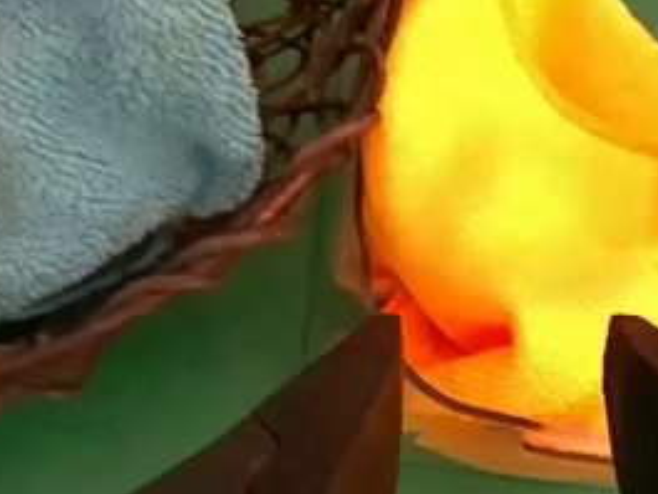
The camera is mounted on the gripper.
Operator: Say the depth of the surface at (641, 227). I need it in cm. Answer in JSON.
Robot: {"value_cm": 19.3}
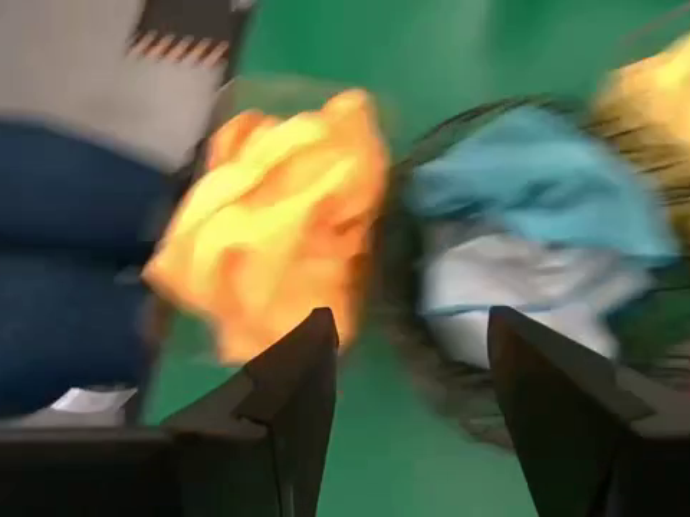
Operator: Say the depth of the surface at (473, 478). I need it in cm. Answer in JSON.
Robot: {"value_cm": 42.0}
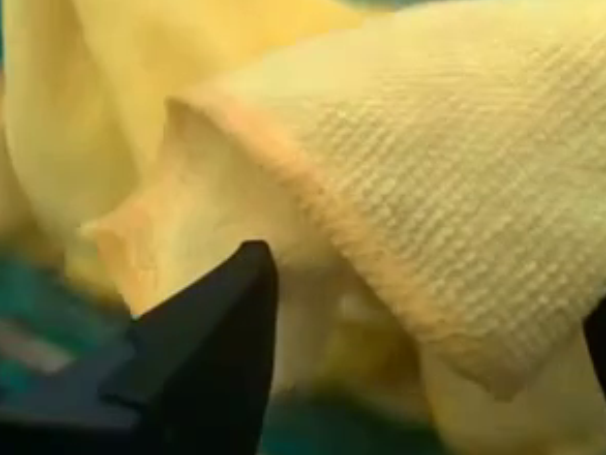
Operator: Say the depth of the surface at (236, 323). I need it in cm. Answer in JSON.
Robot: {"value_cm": 8.5}
